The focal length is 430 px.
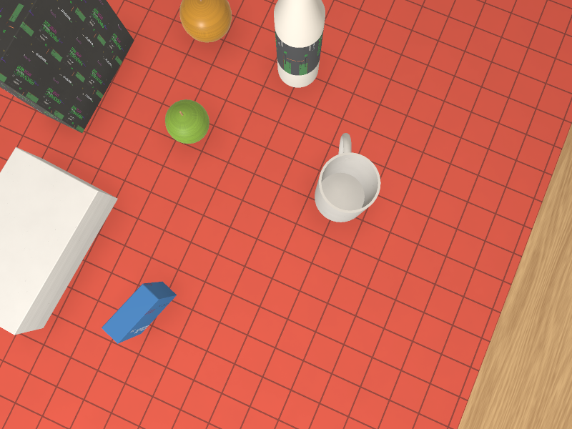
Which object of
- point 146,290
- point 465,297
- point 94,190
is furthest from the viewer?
point 465,297

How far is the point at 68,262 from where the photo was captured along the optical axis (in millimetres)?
570

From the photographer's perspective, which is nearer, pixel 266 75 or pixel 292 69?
pixel 292 69

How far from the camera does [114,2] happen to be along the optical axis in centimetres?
65.4

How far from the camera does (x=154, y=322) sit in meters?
0.593

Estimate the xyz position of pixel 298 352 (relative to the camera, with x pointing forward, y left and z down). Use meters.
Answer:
(0.585, -0.017, 0.187)

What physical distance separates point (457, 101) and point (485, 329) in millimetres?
324

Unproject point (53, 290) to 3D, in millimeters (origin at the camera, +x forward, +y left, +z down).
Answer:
(569, 308, 101)

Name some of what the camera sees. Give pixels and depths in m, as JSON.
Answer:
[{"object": "mug", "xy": [347, 184], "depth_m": 0.609}, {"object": "box", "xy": [42, 236], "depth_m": 0.546}]

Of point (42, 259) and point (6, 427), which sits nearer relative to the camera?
point (42, 259)

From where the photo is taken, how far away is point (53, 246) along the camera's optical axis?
1.785ft

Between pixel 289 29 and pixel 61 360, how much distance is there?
52.4 cm

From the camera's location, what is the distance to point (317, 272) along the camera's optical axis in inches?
23.55

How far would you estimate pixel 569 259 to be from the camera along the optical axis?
1279 mm

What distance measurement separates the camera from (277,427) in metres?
0.573

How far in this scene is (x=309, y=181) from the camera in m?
0.614

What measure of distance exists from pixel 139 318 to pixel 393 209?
0.365 m

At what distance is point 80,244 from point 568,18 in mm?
773
